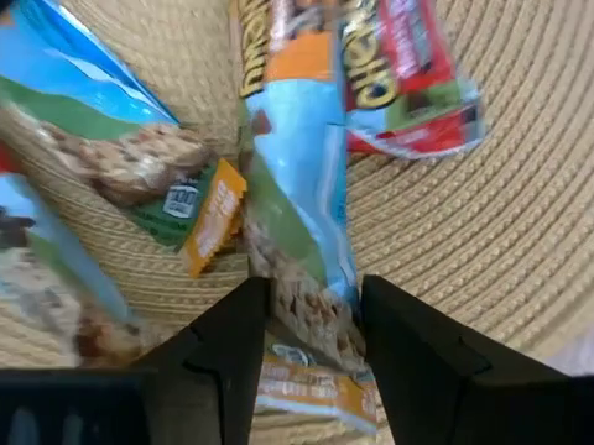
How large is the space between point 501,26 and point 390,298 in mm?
100

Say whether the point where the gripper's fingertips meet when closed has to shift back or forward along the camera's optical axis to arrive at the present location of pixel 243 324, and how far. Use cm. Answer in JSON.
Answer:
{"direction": "back", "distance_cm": 3.4}

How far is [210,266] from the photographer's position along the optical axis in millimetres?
121

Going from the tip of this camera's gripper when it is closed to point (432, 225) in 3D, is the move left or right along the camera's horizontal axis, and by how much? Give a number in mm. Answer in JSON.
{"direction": "right", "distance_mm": 36}

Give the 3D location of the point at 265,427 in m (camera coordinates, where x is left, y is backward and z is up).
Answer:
(0.010, -0.119, -0.062)

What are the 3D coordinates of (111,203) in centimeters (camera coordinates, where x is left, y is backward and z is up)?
(5.6, -11.8, 0.6)

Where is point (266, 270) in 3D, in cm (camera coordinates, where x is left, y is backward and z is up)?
(0.8, -10.7, -1.3)

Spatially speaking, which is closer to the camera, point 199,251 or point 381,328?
point 381,328

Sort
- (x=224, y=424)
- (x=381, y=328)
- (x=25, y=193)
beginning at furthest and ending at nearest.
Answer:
1. (x=25, y=193)
2. (x=381, y=328)
3. (x=224, y=424)

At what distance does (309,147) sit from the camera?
0.321 ft

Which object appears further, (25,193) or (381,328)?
(25,193)

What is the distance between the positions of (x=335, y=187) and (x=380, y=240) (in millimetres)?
32

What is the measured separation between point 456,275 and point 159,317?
92 millimetres

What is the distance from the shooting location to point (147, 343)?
0.364 feet

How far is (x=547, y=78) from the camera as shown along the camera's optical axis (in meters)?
0.131

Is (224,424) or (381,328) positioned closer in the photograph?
(224,424)

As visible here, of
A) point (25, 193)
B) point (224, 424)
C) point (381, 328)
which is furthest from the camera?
point (25, 193)

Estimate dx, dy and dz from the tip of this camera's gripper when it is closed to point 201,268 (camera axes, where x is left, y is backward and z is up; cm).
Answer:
(3.4, -1.0, 0.6)

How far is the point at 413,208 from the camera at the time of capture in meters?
0.126

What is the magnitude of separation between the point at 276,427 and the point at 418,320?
2.63 inches

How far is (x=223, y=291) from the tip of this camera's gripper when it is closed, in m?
0.030

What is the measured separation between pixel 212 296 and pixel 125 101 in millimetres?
63

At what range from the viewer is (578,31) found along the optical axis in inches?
5.23

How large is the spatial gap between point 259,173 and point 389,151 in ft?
0.141

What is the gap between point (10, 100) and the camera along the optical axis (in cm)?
11.7

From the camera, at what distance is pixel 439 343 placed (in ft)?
0.227

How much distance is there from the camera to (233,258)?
121 mm
